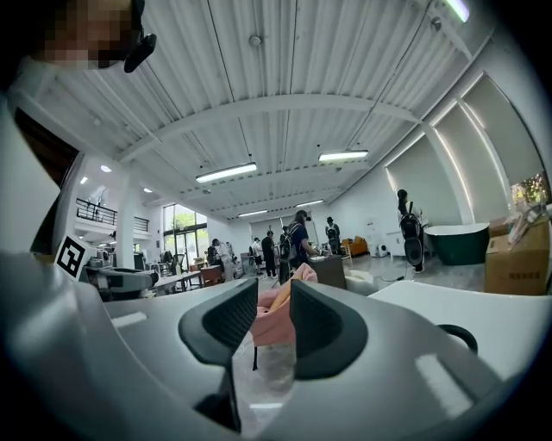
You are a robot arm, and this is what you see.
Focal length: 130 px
What depth does the camera see point (176, 141) at? Answer in centimeters. Answer: 169 cm
Estimate how far point (290, 124) lies from point (176, 141) in the physical scene. Answer in centimeters. Answer: 190 cm
I want to know how far point (290, 124) is from the camera. Answer in centimeters. Answer: 190 cm
For this photo, is point (236, 185) or point (310, 113) closer to the camera? Answer: point (310, 113)
Measure how far point (289, 177) and point (302, 167) are from each other. Answer in centimeters. Answer: 43 cm
camera to point (302, 167) distance pls
Answer in centimeters. Answer: 327 cm
